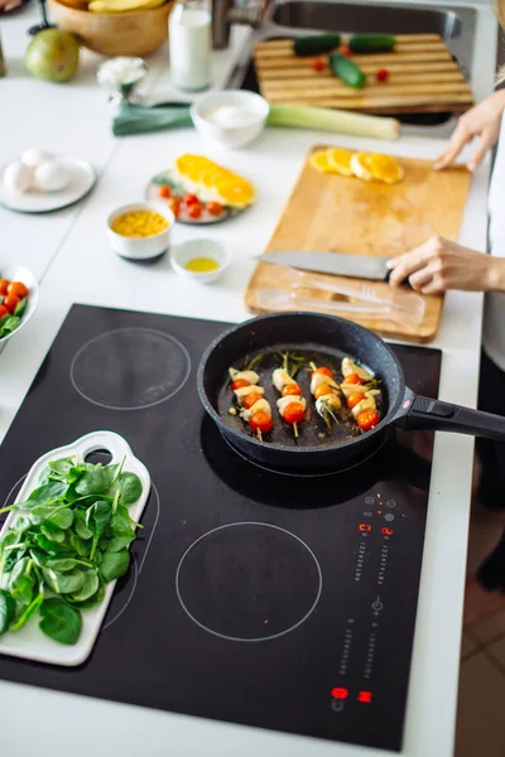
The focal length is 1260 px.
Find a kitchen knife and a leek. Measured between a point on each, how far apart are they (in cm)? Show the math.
Kitchen knife: pixel (332, 264), depth ≈ 190.3 cm
Leek: pixel (333, 121), depth ≈ 219.2 cm
Offset in the image plane ≈ 27.5 cm
Depth offset = 219.2 - 190.3 = 28.9 cm
Total distance = sqrt(offset in the image plane^2 + depth offset^2) = sqrt(27.5^2 + 28.9^2) = 39.9 cm
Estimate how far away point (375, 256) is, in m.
1.928
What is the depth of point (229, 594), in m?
1.540
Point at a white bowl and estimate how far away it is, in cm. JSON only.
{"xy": [226, 130], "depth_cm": 212.2}
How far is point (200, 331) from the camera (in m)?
1.837
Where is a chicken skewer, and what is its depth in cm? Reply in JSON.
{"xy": [289, 396], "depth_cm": 170.0}
